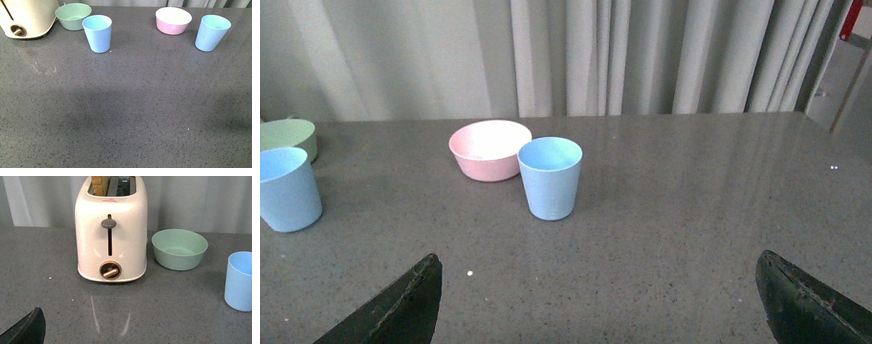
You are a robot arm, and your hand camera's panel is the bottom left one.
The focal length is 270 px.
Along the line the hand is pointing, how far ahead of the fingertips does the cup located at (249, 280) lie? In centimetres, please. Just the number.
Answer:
27.6
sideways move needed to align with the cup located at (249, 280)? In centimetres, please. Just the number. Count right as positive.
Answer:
18.5
